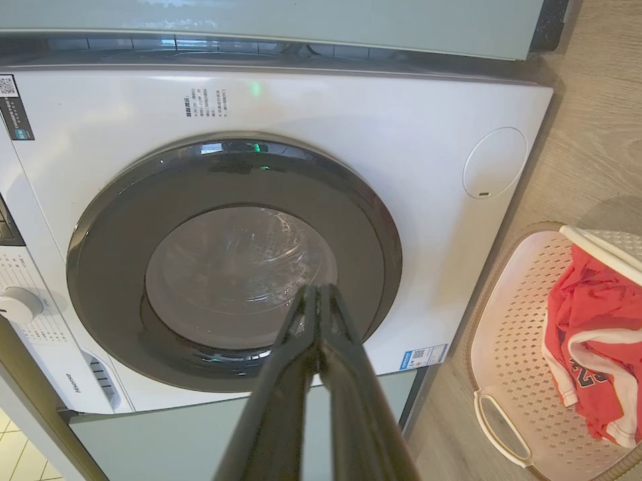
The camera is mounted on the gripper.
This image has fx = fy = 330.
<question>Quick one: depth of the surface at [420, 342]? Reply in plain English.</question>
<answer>Its depth is about 716 mm.</answer>
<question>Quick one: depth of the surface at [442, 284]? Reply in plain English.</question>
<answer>Its depth is about 633 mm.</answer>
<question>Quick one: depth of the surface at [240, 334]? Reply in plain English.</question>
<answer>Its depth is about 598 mm.</answer>
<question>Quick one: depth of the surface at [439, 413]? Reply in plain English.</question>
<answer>Its depth is about 892 mm.</answer>
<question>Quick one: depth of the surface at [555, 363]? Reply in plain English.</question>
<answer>Its depth is about 457 mm.</answer>
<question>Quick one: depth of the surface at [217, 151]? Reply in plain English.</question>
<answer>Its depth is about 372 mm.</answer>
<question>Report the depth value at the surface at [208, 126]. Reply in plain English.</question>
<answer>Somewhere near 397 mm.</answer>
